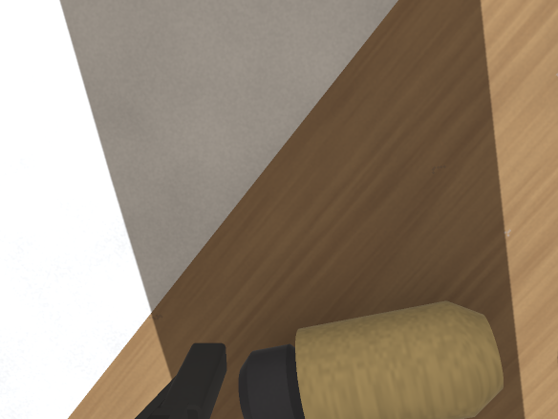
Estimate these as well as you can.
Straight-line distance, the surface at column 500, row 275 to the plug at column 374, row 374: 0.040 m.
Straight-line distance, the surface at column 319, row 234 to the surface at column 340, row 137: 0.023 m.
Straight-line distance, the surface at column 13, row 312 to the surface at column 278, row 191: 0.072 m.
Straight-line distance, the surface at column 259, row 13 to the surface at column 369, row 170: 0.040 m.
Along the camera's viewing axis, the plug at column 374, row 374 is 0.102 m out.
